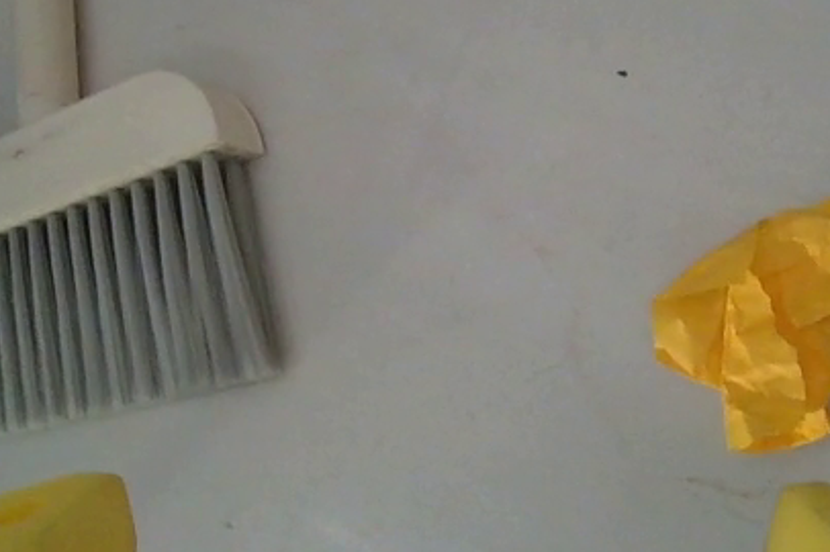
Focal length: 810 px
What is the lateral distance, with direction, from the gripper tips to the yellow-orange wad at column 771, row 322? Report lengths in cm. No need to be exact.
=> 7 cm to the right, approximately.
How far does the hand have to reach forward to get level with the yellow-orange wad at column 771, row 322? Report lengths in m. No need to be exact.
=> About 0.07 m, forward only.
